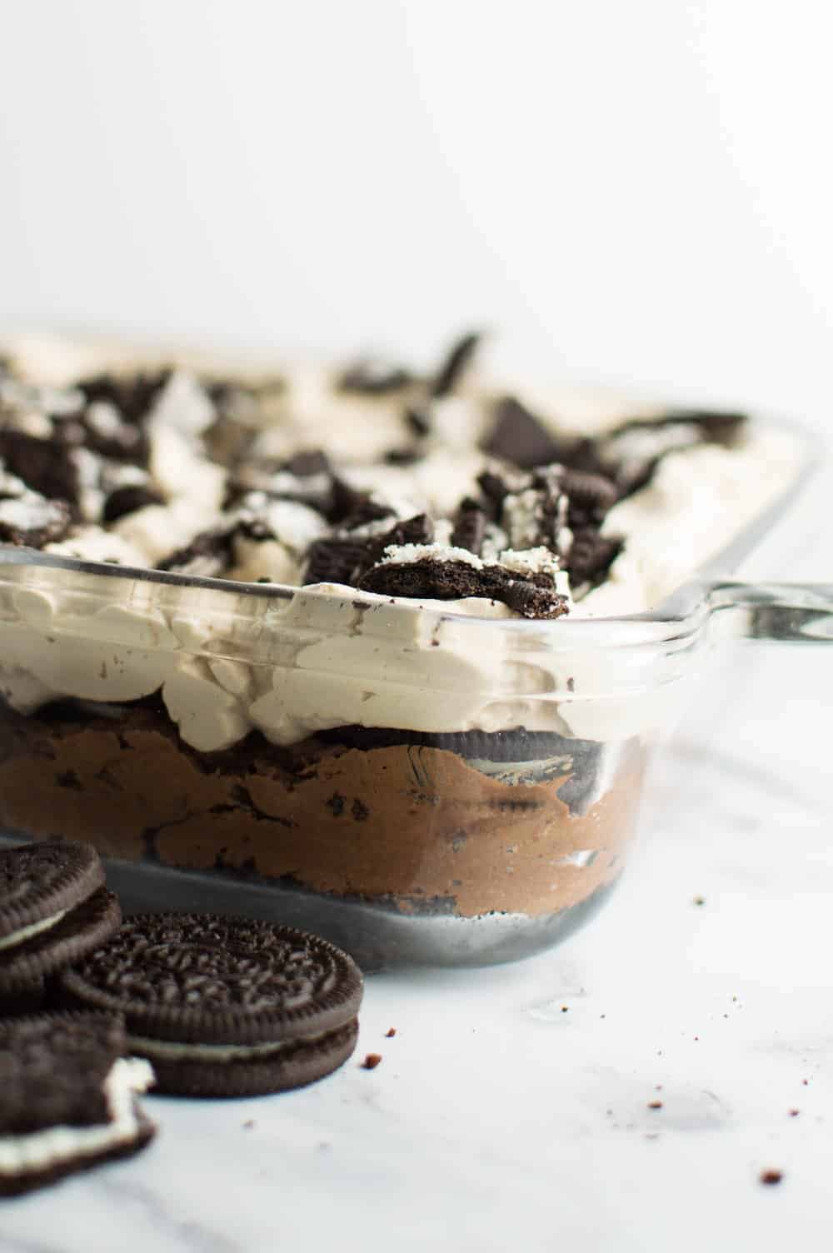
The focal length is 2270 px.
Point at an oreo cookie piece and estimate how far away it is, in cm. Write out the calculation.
Position in the image: (223, 1001)
Endpoints: (62, 974), (356, 1024)
Span in the image = √((356 - 62)² + (1024 - 974)²) = 298 px
Physical span ≈ 4.4 cm
Depth = focal length × physical span / span in the image = 2270 × 4.4 / 298 = 33.5 cm
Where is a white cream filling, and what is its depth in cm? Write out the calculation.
Position in the image: (213, 1049)
Endpoints: (133, 1049), (326, 1034)
Span in the image = √((326 - 133)² + (1049 - 1034)²) = 194 px
Physical span ≈ 2.8 cm
Depth = focal length × physical span / span in the image = 2270 × 2.8 / 194 = 32.8 cm
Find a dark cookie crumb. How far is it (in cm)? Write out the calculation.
Position in the image: (465, 586)
Endpoints: (362, 576), (565, 598)
Span in the image = √((565 - 362)² + (598 - 576)²) = 204 px
Physical span ≈ 3.3 cm
Depth = focal length × physical span / span in the image = 2270 × 3.3 / 204 = 36.7 cm
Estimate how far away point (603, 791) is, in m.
0.375
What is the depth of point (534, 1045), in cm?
36.4
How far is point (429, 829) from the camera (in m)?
0.363
